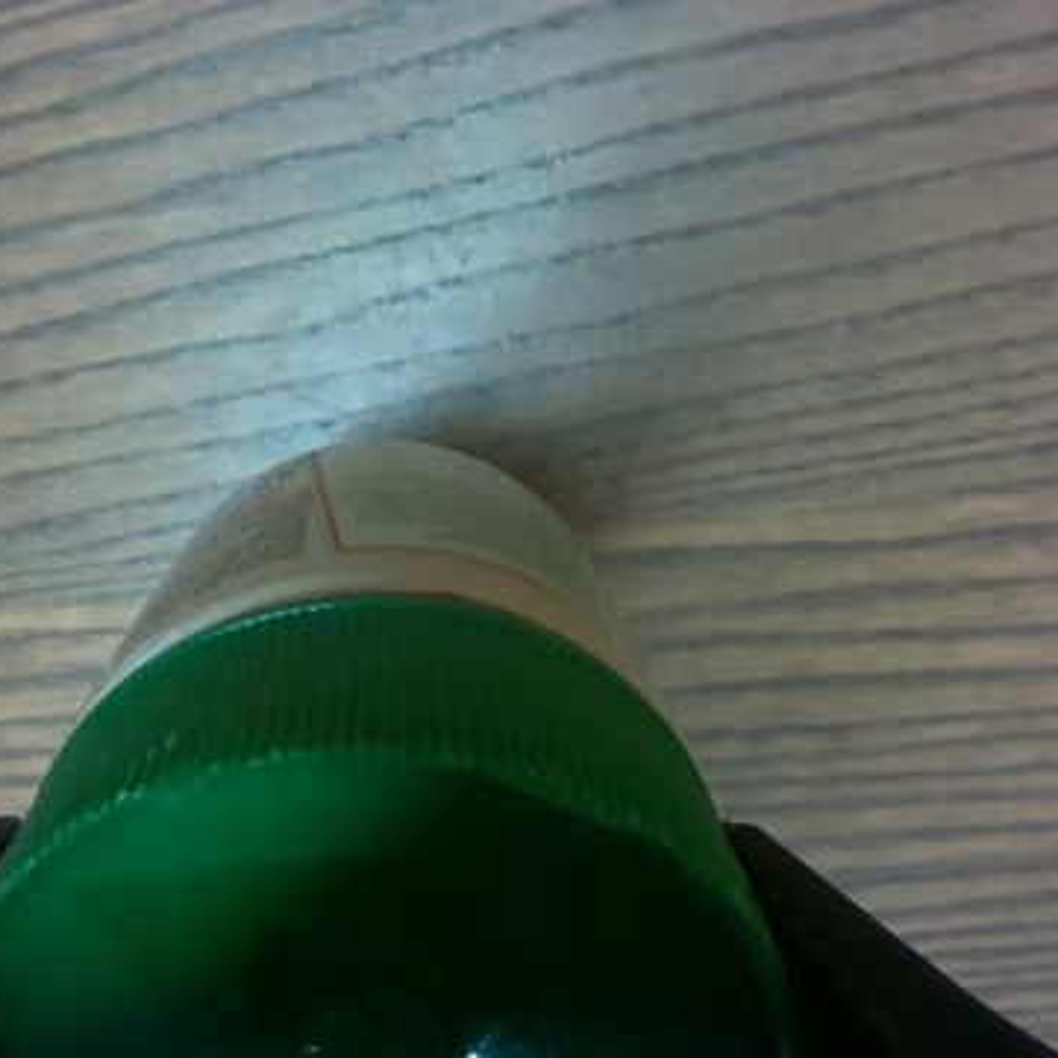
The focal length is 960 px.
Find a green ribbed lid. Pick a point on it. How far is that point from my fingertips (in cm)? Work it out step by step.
Where the fingertips would meet: pixel (395, 875), depth: about 9.5 cm
Green ribbed lid: pixel (368, 841), depth: about 6.3 cm
Ahead = object depth - fingertip depth = 6.3 - 9.5 = -3.2 cm
Right of the fingertips: about -0.2 cm
Down from the fingertips: about -1.4 cm
Straight-line distance = sqrt(ahead^2 + right^2 + down^2) = sqrt((-3.2)^2 + (-0.2)^2 + (-1.4)^2) = 3.5 cm
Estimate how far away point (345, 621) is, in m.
0.076
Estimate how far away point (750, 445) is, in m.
0.174
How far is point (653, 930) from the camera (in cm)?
6.5
